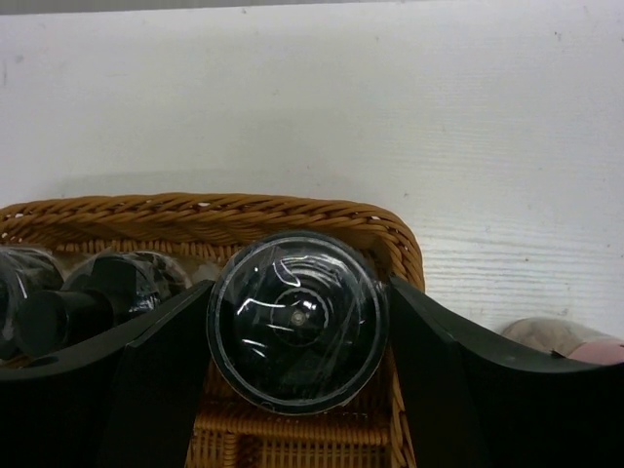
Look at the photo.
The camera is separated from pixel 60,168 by 32.2 cm.
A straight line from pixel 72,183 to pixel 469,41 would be 34.0 cm long.
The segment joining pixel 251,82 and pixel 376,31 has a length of 10.9 cm.
